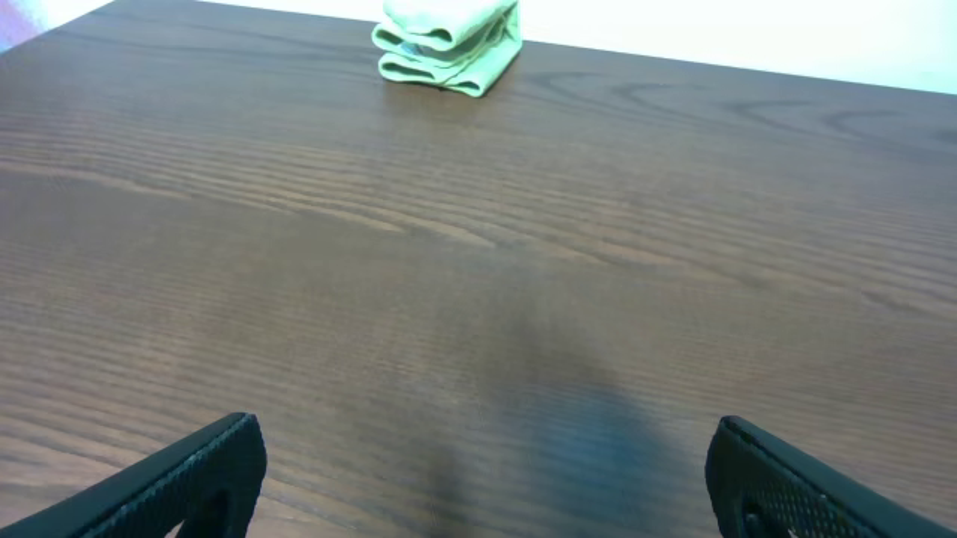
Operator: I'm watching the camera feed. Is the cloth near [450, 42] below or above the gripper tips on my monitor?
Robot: above
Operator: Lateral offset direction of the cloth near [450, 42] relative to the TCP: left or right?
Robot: left
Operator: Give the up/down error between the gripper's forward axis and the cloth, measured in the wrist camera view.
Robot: 64 millimeters up
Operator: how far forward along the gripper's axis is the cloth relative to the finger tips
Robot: 401 millimeters
